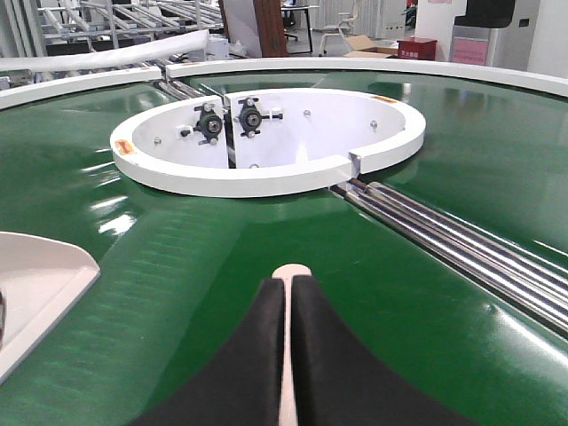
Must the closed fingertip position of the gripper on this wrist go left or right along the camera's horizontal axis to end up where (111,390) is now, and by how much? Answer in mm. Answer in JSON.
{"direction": "left", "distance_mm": 144}

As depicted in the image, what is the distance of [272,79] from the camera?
154.5 centimetres

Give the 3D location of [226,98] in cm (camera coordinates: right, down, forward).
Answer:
(-14.8, -25.2, 112.0)

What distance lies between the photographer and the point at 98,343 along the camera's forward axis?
0.41 m

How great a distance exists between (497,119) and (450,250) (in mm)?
619

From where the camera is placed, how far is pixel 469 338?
15.93 inches

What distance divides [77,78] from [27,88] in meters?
0.15

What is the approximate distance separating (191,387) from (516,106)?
123.3 cm

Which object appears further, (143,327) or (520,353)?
(143,327)

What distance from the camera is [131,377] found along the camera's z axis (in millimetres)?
378

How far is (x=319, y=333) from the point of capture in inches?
3.91

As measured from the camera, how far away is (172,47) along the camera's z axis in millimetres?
1901

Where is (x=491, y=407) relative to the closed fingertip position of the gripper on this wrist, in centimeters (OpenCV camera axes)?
(15.8, 13.2, 21.9)

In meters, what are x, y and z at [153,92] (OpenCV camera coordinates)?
(-0.404, -0.324, 1.359)

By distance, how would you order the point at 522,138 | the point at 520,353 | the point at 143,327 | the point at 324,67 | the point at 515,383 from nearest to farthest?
the point at 515,383
the point at 520,353
the point at 143,327
the point at 522,138
the point at 324,67

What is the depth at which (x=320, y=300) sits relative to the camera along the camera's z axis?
0.357ft

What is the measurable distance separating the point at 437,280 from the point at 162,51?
5.636 ft

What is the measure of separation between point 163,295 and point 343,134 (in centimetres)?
76.2

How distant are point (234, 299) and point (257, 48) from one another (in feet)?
5.97

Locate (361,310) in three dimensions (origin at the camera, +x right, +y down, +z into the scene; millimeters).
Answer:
(77, 114, 443)

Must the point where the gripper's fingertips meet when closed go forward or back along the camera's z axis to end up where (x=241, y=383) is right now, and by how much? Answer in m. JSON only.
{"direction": "back", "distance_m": 0.046}

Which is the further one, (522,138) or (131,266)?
(522,138)

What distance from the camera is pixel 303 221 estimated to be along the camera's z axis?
611mm

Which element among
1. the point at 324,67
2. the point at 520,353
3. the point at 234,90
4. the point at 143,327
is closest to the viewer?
the point at 520,353

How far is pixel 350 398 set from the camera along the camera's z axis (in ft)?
0.23

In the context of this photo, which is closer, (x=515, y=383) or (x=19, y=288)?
(x=515, y=383)

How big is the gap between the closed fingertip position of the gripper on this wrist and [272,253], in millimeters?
423
